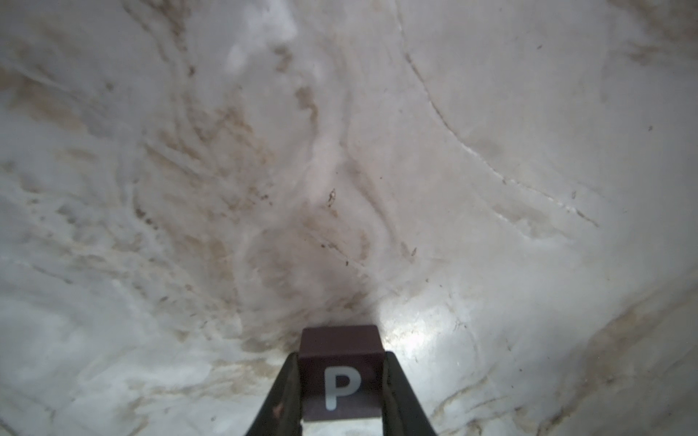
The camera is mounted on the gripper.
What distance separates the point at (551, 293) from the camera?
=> 0.104m.
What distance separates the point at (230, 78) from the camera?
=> 0.078m.
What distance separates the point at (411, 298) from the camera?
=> 0.099m.
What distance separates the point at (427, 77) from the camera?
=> 0.083m.
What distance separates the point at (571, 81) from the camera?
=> 0.087m.
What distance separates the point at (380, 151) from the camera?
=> 0.086m.
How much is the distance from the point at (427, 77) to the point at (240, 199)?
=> 0.075m.
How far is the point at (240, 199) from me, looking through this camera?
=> 0.086m.
